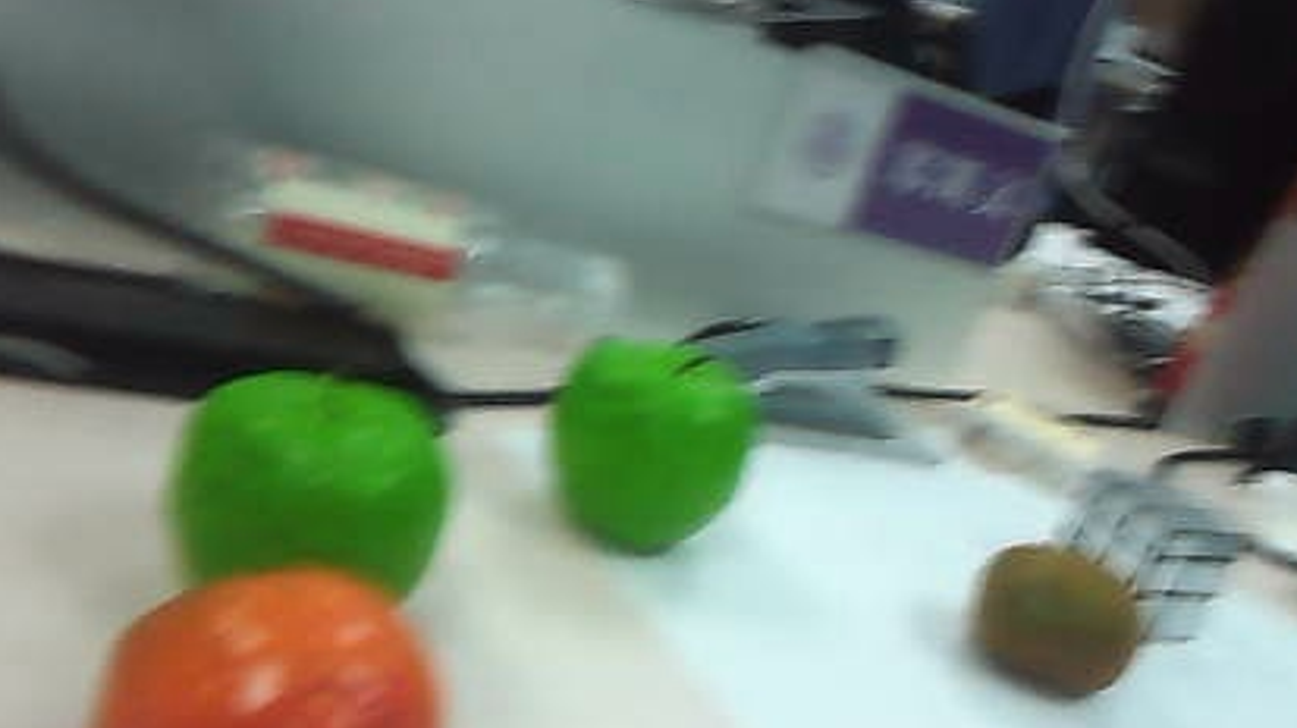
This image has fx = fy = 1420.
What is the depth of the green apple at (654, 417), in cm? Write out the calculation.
True size ≈ 8.0 cm
Edges: (654, 343), (654, 550)
Apparent size = 550 - 343 = 207 px
Depth = focal length · true size / apparent size = 1420 · 8.0 / 207 = 54.9 cm
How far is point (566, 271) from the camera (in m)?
0.70
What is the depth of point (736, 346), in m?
0.71
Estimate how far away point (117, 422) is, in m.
0.51
